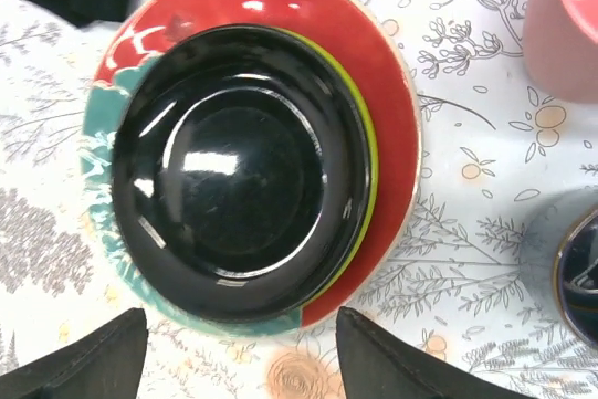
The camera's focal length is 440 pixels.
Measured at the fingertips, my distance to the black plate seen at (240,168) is 10.2 cm.
